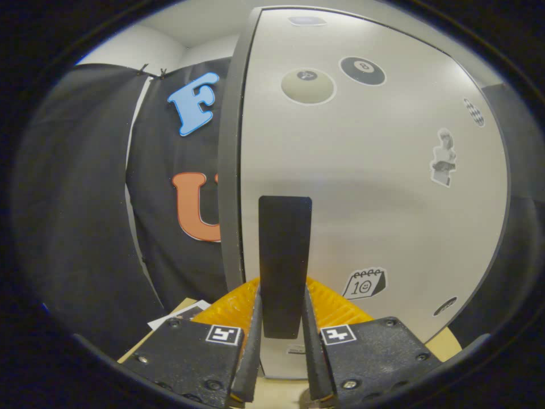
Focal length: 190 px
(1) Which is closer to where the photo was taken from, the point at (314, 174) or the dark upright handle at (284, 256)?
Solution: The dark upright handle at (284, 256)
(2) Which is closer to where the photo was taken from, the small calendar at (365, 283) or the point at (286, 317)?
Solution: The point at (286, 317)
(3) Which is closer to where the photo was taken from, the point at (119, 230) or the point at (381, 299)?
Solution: The point at (381, 299)
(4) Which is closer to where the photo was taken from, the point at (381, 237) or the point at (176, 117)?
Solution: The point at (381, 237)
